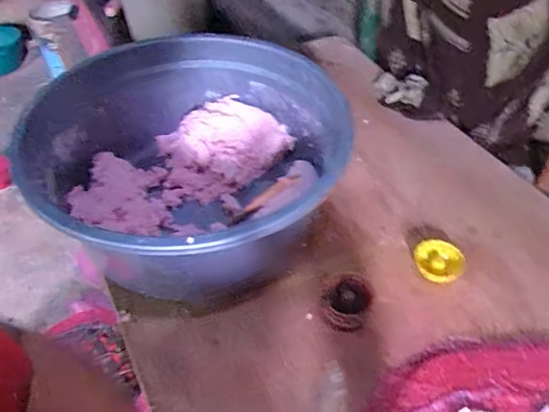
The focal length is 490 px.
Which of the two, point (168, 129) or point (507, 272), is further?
point (168, 129)

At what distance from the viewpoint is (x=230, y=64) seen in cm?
75.8

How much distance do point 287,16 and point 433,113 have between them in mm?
841

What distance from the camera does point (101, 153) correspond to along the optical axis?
0.714 metres

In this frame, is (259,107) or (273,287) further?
(259,107)

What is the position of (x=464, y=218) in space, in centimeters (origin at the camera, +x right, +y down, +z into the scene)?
(28.8, 1.9, 73.5)

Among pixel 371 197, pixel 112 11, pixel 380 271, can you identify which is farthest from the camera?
pixel 112 11

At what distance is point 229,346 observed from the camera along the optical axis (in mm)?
603

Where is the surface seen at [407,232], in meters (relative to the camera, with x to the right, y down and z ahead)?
(0.191, 0.038, 0.700)

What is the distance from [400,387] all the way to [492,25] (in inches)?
22.48

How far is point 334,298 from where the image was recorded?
586 mm

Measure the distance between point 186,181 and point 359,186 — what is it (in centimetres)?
27.6

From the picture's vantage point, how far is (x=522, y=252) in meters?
0.682

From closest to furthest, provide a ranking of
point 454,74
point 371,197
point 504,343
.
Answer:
point 504,343
point 371,197
point 454,74

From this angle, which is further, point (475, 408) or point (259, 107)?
point (259, 107)

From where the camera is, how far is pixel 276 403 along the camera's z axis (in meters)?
0.546

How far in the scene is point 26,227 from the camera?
1881 mm

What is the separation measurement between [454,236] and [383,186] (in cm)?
13.6

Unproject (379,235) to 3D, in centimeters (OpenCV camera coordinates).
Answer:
(15.1, 4.3, 69.9)

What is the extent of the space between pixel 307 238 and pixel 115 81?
40.3 cm

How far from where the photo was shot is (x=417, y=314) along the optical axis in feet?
1.970

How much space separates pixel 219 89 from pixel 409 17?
442 mm

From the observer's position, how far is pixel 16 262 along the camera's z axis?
1852mm
